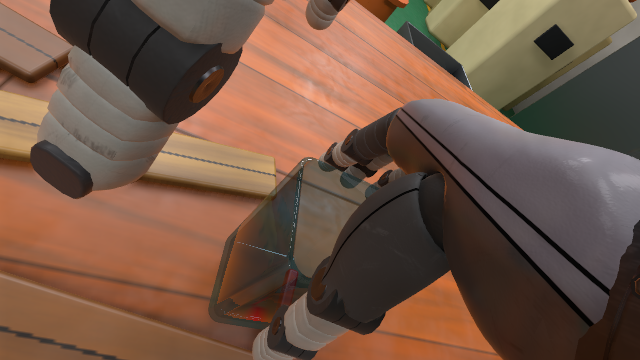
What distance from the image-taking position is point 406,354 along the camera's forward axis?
293mm

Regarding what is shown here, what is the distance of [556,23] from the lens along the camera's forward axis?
294.1 centimetres

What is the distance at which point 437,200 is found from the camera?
0.237 ft

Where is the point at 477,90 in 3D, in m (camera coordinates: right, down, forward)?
(1.951, -1.109, 3.616)

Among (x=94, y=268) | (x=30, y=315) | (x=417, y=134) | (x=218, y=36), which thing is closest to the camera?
(x=218, y=36)

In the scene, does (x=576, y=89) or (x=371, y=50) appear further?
(x=576, y=89)

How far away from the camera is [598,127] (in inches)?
87.43

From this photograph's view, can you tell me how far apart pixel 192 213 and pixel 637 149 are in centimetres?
286.7

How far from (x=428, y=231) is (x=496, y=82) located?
4199mm

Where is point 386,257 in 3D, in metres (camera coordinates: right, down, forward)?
(0.018, 0.021, 0.077)

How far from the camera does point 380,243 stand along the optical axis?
78mm

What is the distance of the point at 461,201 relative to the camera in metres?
0.06

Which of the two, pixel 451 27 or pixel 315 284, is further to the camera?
pixel 451 27

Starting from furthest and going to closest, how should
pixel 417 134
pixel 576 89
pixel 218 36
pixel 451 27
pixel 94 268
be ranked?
1. pixel 451 27
2. pixel 576 89
3. pixel 94 268
4. pixel 417 134
5. pixel 218 36

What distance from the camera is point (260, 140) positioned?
1.064 feet

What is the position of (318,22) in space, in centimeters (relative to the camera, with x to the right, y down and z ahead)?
(-0.1, -7.2, 13.3)

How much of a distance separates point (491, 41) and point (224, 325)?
157.82 inches

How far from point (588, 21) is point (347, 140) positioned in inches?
162.52

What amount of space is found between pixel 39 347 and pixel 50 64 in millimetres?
205

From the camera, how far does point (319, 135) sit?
15.17 inches

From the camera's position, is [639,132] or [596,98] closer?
[639,132]

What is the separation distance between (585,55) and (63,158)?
17.045 ft

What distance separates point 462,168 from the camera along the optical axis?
6.8 centimetres
